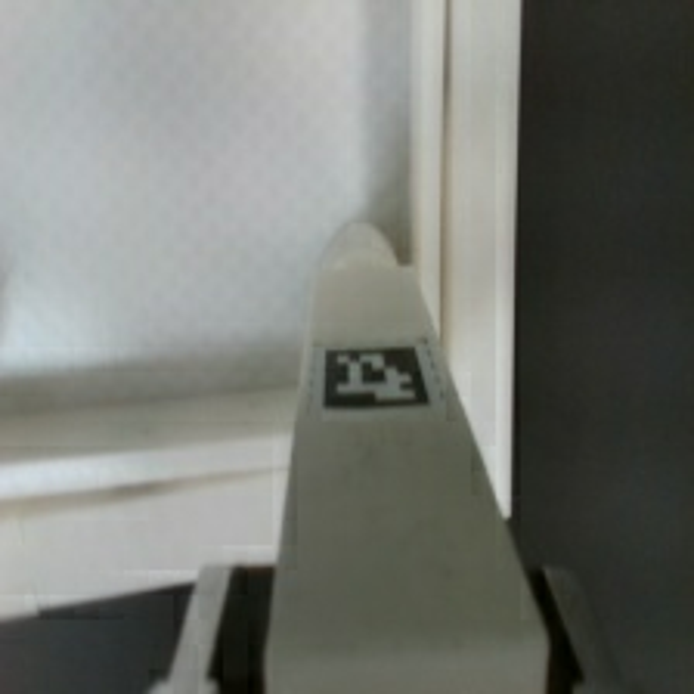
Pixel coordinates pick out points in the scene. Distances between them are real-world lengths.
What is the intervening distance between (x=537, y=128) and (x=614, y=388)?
72mm

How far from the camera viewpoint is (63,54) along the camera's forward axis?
0.171 metres

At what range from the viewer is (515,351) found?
199 millimetres

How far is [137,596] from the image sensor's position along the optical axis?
210mm

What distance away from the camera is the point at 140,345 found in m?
0.190

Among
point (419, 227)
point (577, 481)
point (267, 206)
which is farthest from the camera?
point (577, 481)

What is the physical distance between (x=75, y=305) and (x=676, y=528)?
10.09 inches

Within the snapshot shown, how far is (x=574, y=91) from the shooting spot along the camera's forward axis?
18.2 centimetres

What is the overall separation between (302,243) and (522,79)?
3.47 inches

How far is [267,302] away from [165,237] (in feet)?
0.131

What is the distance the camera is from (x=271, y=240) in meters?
0.186

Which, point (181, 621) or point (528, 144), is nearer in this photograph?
point (528, 144)

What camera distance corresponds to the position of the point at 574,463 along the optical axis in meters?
0.209

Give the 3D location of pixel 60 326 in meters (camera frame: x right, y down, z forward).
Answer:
(-0.111, -0.003, 0.187)

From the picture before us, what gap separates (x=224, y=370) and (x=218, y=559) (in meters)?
0.041

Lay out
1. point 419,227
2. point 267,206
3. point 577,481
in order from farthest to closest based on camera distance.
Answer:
point 577,481 > point 267,206 > point 419,227

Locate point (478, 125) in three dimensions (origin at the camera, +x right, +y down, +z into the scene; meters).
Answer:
(0.040, -0.039, 0.155)

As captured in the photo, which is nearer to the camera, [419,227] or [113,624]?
[419,227]

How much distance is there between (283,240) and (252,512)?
58mm

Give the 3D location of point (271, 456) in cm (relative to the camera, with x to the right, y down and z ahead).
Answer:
(-2.9, 2.3, 17.5)

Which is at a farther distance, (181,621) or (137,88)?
(181,621)

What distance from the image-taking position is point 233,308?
19.0 cm

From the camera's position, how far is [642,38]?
0.179 meters
